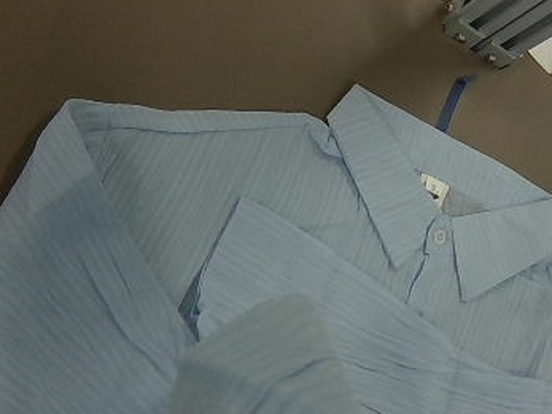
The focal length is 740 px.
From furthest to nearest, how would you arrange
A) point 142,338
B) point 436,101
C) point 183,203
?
point 436,101, point 183,203, point 142,338

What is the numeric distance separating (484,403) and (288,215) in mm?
204

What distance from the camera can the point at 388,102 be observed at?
56.2 centimetres

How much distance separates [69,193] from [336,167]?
0.184m

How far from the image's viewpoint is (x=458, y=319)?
0.548 meters

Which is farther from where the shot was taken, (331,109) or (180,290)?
(331,109)

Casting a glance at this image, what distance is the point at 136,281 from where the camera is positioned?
0.467 m

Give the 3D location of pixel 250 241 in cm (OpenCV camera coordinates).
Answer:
(-1.7, 2.3, 50.0)

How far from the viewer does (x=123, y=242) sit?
46.9cm

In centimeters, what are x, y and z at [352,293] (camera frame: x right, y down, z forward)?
(5.4, 6.1, 51.9)

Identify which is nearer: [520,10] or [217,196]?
[217,196]

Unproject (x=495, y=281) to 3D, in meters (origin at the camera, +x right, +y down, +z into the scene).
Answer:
(0.171, 0.058, 0.563)

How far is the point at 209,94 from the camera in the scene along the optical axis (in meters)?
0.513

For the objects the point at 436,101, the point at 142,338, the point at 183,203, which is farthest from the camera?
the point at 436,101

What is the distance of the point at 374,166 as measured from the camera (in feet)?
1.781

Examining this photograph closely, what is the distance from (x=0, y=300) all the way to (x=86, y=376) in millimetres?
64

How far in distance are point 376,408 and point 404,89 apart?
241 millimetres

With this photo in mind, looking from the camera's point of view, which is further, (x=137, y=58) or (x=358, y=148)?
(x=358, y=148)

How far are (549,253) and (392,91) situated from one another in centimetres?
18.3

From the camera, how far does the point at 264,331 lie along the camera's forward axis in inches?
8.79

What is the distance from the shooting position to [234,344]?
0.739ft

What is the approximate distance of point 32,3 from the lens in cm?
48.2

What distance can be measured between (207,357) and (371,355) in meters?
0.304
